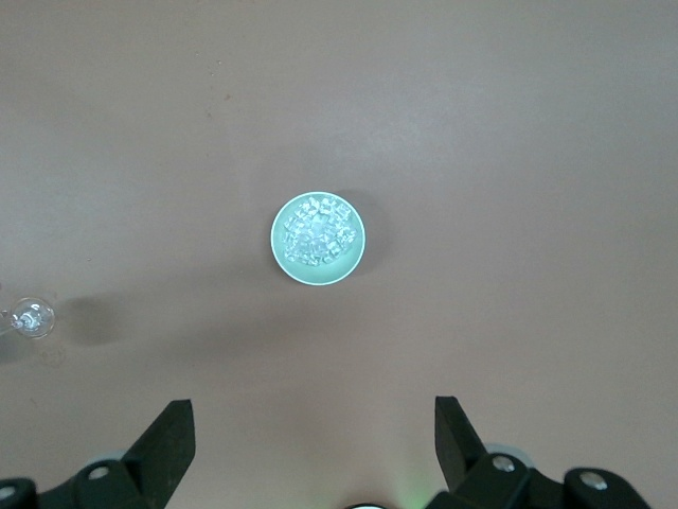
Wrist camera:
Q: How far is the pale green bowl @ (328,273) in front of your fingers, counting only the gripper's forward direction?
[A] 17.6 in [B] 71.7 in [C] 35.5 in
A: [A]
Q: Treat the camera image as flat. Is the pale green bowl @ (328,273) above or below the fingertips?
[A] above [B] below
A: [A]
